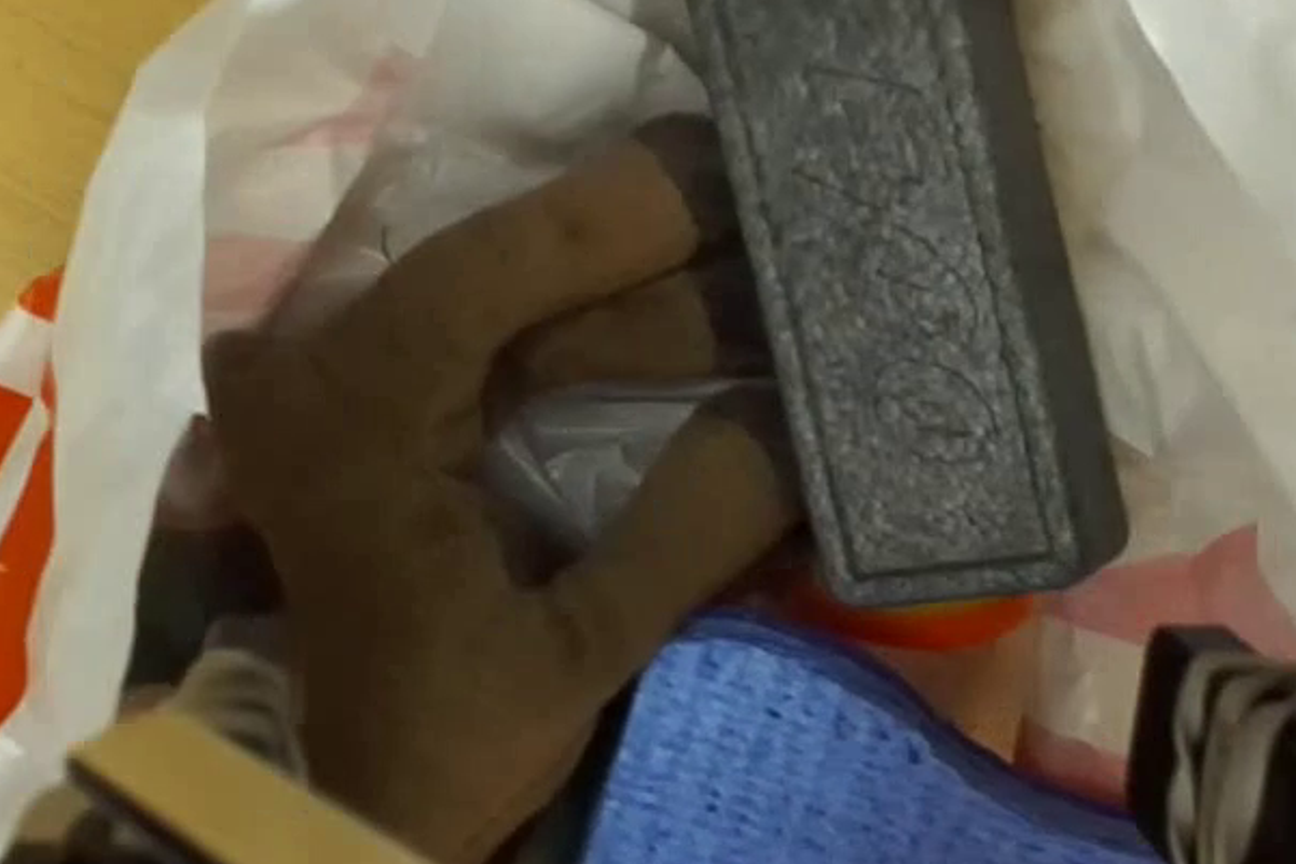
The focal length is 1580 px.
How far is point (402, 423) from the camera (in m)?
0.29
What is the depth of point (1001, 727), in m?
0.32
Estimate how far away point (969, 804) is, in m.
0.30
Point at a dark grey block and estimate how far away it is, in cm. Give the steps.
Location: (857, 31)
Opposite edges: (762, 300), (1058, 234)
Size in the image = √((1058 − 762)² + (300 − 234)²) = 303 px
Physical size ≈ 5.0 cm
Distance = focal length × physical size ÷ size in the image = 1580 × 5.0 ÷ 303 = 26.1 cm
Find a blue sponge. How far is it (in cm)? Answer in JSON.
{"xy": [809, 828], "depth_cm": 31.0}
